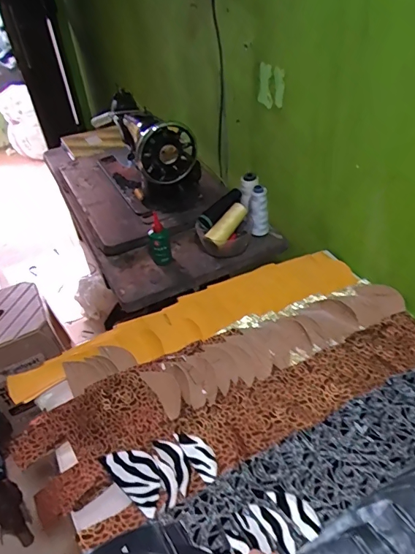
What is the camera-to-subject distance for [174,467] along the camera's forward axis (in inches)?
22.67

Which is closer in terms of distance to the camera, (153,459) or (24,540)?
(153,459)

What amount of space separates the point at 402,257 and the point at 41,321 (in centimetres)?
107.9

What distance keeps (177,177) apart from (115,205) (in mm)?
186

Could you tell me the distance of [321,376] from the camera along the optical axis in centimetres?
65.6

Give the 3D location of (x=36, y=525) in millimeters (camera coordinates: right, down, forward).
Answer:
(-501, 728, 1259)

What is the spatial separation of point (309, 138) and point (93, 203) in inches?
23.07

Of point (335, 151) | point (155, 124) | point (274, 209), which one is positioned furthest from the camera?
point (274, 209)

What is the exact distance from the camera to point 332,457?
1.823 feet

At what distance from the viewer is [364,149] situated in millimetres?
735

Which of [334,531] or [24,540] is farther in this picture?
[24,540]

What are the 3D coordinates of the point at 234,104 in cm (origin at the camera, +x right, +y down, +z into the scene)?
(6.6, -42.5, 105.7)

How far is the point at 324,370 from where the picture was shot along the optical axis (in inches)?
26.11

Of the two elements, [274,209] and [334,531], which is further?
[274,209]

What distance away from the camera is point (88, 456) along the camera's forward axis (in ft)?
1.957

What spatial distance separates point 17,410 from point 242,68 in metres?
1.211

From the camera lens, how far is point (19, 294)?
144.8 centimetres

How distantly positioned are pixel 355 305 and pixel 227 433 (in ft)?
1.094

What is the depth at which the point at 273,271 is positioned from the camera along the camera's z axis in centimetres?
82.8

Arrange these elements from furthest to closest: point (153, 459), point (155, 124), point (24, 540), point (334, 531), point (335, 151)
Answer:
1. point (24, 540)
2. point (155, 124)
3. point (335, 151)
4. point (153, 459)
5. point (334, 531)

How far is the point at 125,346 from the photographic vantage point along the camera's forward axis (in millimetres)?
746

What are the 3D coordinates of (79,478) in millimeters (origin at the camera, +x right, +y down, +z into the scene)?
(-171, 269, 575)

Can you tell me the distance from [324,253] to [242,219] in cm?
19.6
